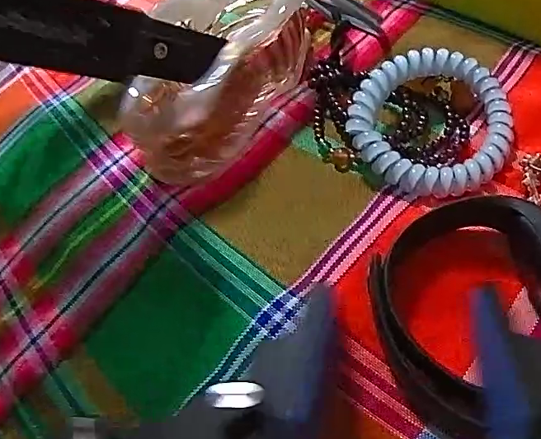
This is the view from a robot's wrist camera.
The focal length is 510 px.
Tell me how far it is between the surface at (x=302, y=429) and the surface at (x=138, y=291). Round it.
9 cm.

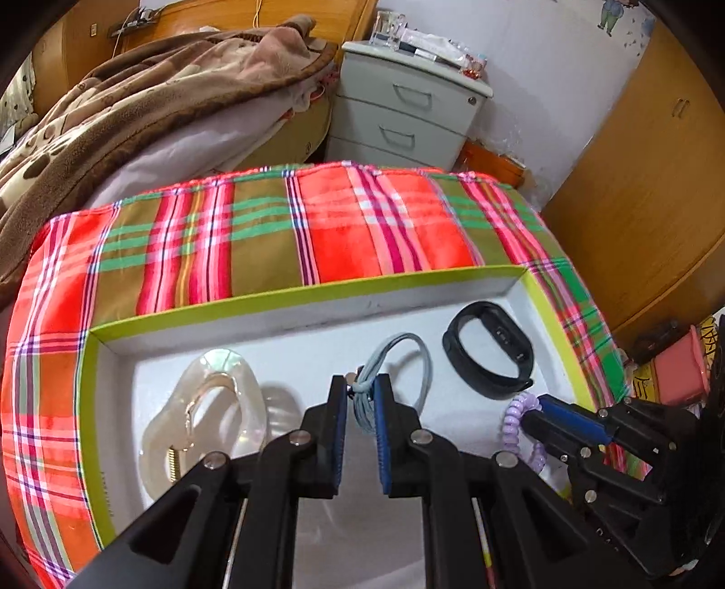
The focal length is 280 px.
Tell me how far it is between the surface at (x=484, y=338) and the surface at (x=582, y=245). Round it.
104 cm.

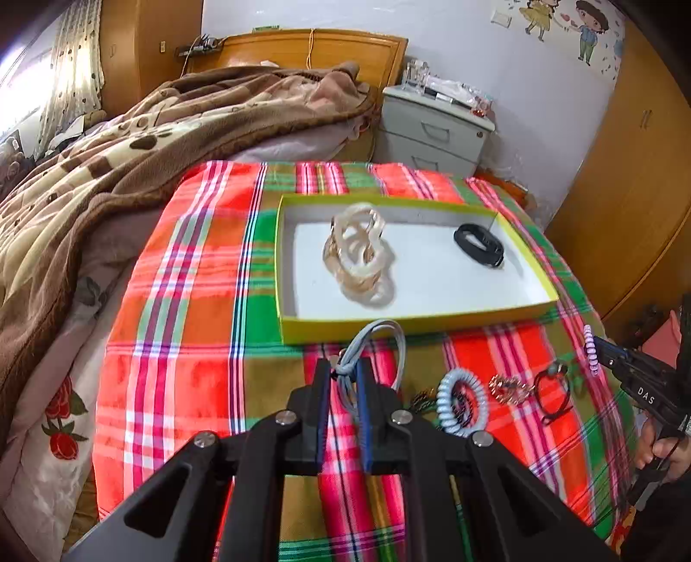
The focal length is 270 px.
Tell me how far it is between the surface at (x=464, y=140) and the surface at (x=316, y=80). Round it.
62 cm.

